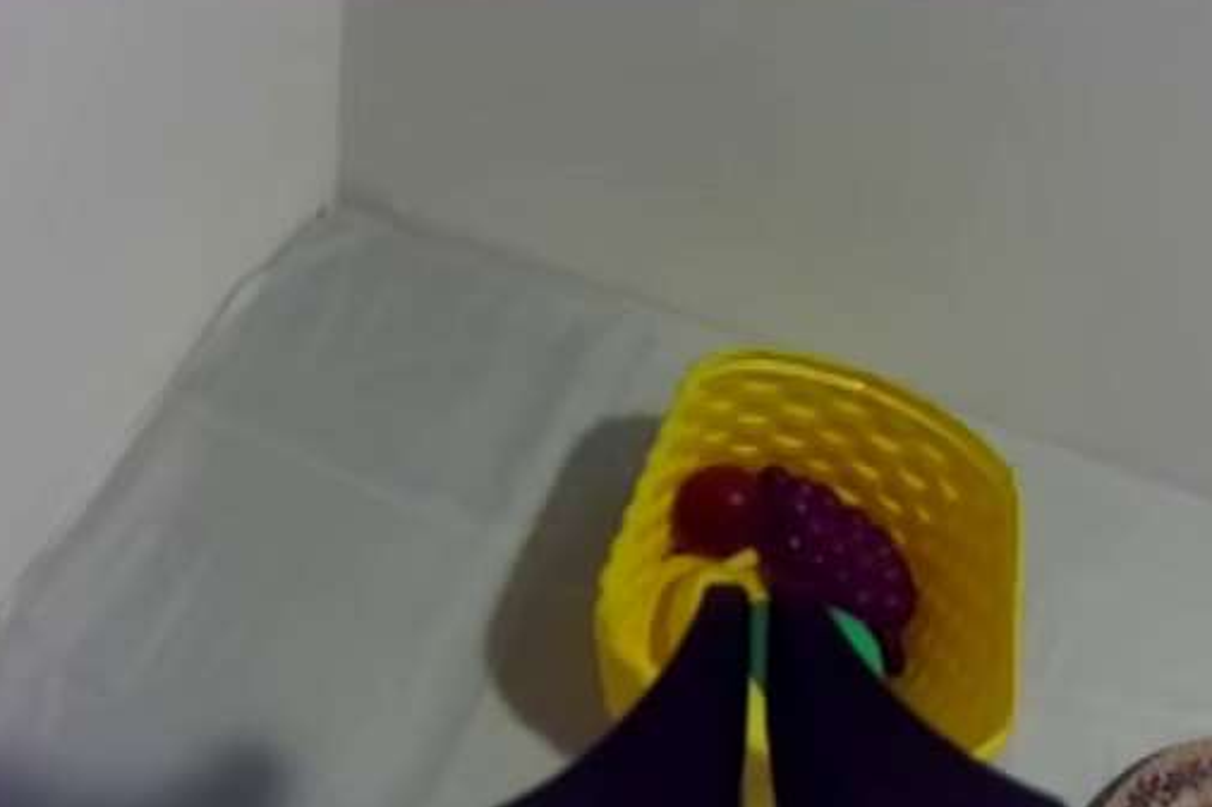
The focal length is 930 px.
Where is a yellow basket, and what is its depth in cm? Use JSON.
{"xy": [784, 410], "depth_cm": 53.8}
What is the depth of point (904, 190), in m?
0.602
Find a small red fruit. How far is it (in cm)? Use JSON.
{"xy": [717, 494], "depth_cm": 52.9}
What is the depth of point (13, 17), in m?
0.270
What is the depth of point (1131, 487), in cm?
70.5
